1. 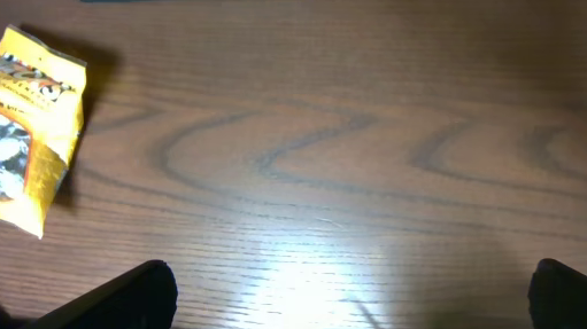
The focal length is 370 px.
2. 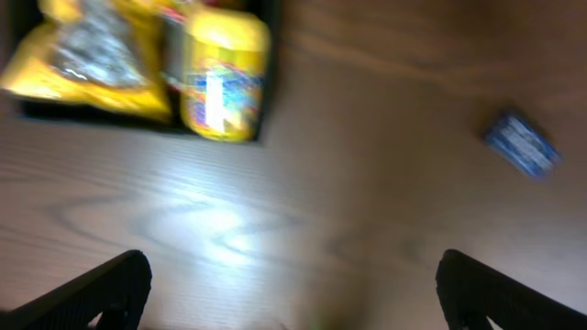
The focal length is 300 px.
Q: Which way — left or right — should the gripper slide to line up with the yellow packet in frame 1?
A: left
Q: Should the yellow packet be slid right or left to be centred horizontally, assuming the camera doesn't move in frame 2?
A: right
